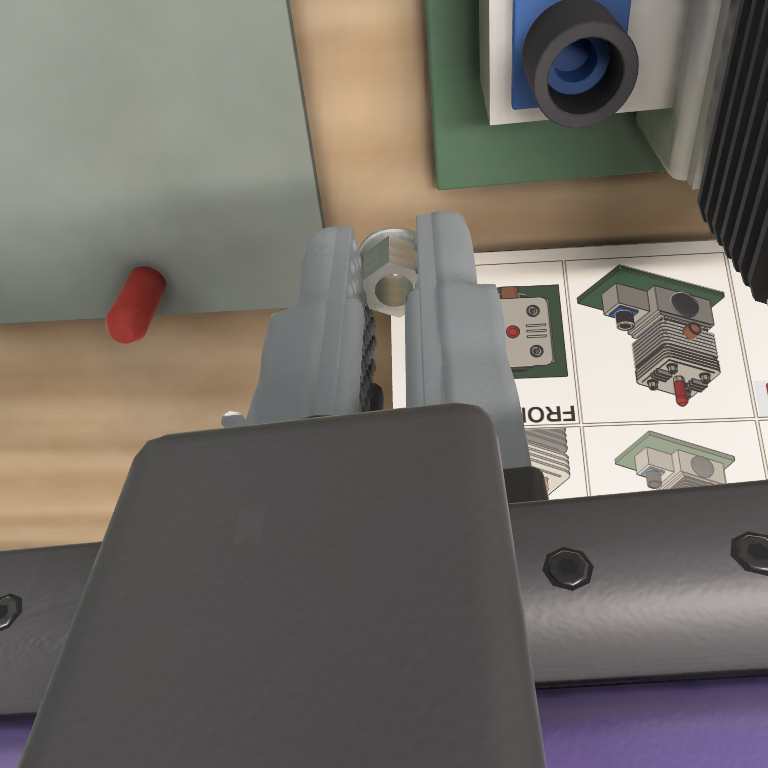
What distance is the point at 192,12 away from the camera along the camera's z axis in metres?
0.28

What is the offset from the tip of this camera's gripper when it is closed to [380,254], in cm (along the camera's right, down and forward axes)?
(-0.3, -0.3, -0.4)

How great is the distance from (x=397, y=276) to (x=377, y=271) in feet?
0.05

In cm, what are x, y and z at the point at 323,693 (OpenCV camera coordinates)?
(-0.4, 1.8, 4.0)

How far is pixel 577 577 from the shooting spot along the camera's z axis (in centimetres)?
6.6

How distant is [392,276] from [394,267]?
0.02m

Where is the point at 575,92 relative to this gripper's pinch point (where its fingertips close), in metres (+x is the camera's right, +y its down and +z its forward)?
(0.062, -0.073, 0.075)

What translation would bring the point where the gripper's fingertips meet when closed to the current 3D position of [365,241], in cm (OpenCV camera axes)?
(-0.7, -0.7, 0.0)

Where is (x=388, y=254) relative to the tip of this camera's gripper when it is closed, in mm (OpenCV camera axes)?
(-1, -3, -7)

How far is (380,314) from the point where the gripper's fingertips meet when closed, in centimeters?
23.8

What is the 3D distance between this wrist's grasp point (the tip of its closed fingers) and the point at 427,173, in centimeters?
19.6

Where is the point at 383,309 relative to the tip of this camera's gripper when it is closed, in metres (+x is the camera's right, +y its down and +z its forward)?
(-0.002, 0.008, -0.001)

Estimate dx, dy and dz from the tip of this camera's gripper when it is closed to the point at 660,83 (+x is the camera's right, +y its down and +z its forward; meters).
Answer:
(0.096, -0.082, 0.089)

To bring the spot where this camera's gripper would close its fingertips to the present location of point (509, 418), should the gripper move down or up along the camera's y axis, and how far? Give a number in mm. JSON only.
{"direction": "down", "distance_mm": 30}

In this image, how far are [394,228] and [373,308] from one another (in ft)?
0.06

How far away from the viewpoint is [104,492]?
0.51 meters

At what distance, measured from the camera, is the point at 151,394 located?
44.1 centimetres

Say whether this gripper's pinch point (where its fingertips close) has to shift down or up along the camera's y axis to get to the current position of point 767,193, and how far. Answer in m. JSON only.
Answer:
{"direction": "up", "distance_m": 0.028}

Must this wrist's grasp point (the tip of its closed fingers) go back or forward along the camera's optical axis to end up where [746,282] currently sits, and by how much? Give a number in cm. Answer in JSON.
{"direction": "forward", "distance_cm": 5.4}

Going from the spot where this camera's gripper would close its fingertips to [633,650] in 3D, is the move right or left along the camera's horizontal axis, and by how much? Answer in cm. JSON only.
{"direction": "right", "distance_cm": 2.0}
